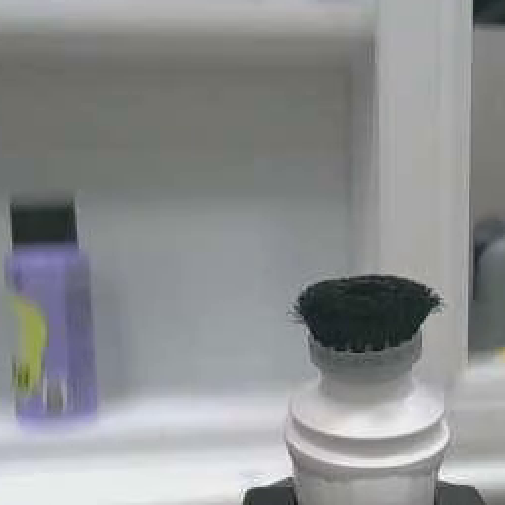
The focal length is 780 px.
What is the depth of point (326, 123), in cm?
47.9
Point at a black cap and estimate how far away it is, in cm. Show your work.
Position in the image: (38, 221)
Edge pixels: (10, 222), (75, 222)
Size in the image = 75 - 10 = 65 px
True size ≈ 3.2 cm
Distance from the camera = focal length · true size / size in the image = 780 · 3.2 / 65 = 38.4 cm
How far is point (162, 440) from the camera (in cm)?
41.8
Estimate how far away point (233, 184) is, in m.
0.48
